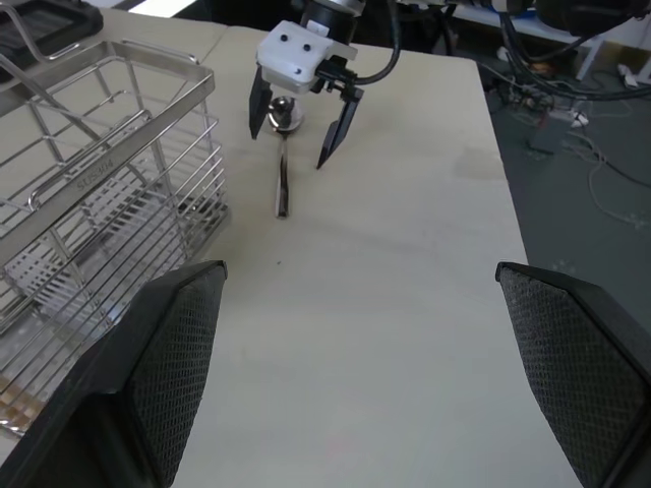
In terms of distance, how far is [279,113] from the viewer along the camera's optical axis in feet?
1.389

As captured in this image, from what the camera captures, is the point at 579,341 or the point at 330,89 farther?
the point at 330,89

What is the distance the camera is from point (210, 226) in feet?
1.075

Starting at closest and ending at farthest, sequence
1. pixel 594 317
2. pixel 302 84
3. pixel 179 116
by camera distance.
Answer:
pixel 594 317 < pixel 179 116 < pixel 302 84

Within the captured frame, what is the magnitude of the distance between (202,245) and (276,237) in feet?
0.197

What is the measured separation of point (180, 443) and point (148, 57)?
0.263 meters

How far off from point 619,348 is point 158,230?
30.3cm

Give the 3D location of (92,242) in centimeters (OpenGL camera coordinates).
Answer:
(-17.5, 0.3, -29.9)

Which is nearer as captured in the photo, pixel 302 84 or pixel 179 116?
pixel 179 116

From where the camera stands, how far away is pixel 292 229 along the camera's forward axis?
349 millimetres

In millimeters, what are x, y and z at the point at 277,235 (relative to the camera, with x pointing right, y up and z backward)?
(-41, 9, -343)

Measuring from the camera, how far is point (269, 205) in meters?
0.365

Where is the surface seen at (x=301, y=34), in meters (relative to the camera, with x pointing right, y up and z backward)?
(-0.019, 0.171, -0.320)

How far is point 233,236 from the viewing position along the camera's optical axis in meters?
0.339

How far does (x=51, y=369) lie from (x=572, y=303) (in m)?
0.292

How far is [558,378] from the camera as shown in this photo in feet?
0.252

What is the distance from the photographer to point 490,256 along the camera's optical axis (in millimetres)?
343

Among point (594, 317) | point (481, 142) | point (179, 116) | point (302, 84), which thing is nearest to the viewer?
point (594, 317)

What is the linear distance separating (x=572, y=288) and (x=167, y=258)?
281mm

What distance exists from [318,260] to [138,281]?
5.39 inches

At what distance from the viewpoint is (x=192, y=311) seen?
3.12 inches

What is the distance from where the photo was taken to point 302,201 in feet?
1.216

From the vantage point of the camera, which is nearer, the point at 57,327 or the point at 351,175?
the point at 57,327
